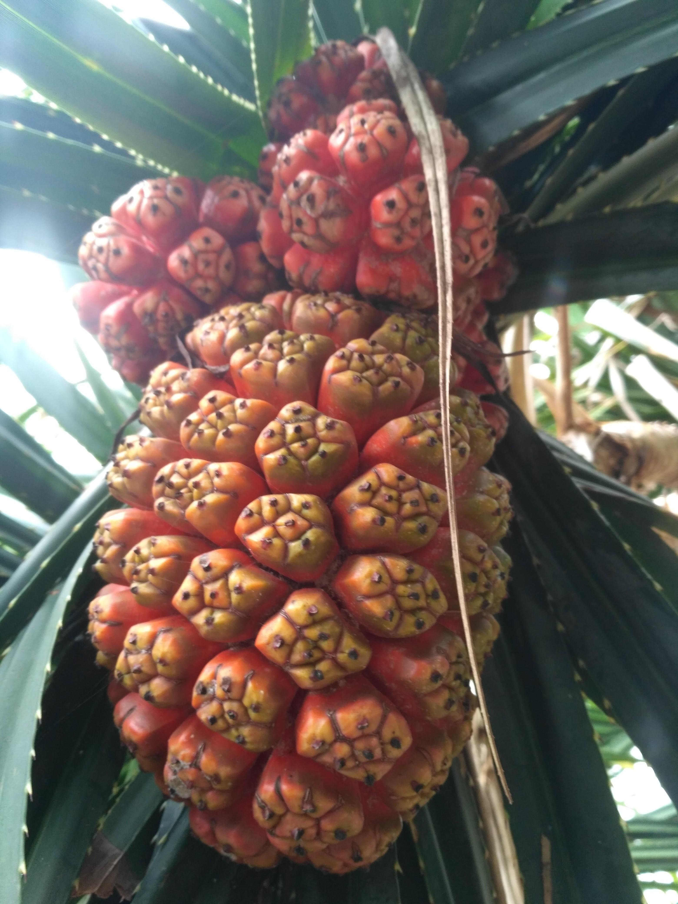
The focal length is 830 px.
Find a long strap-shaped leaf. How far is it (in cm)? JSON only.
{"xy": [442, 272], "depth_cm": 26.2}
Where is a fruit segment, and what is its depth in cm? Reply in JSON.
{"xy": [305, 804], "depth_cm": 29.0}
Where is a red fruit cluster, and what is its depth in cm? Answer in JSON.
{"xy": [301, 476], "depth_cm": 31.3}
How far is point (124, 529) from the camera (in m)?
0.348
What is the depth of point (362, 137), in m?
0.353
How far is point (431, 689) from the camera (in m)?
0.297
